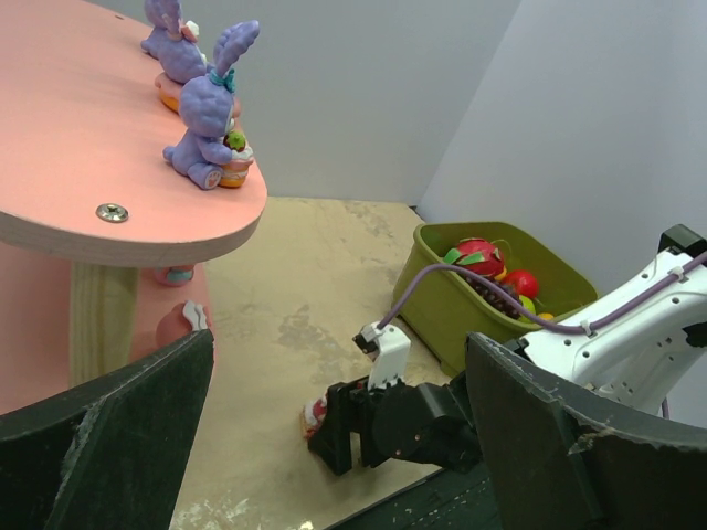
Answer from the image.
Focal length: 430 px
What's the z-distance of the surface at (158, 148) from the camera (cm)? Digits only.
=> 26.1
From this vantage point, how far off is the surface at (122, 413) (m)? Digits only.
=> 0.090
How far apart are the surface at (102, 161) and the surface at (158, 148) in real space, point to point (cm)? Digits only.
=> 4.3
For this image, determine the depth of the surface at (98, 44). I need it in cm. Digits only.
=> 35.1
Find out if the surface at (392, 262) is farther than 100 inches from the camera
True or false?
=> false
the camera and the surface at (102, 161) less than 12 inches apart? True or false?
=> true
